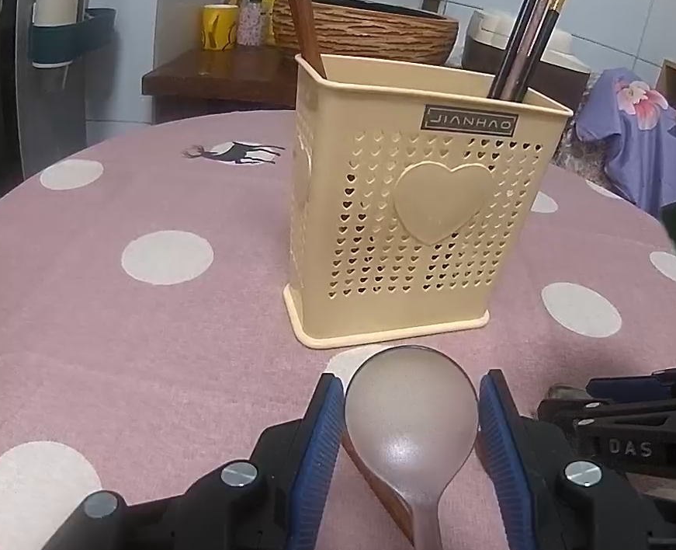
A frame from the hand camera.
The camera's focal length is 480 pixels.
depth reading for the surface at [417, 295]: 0.280 meters
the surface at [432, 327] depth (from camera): 0.300 meters
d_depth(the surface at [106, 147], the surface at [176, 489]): 0.291 meters
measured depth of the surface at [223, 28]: 0.979 meters
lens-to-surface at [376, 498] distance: 0.203 meters
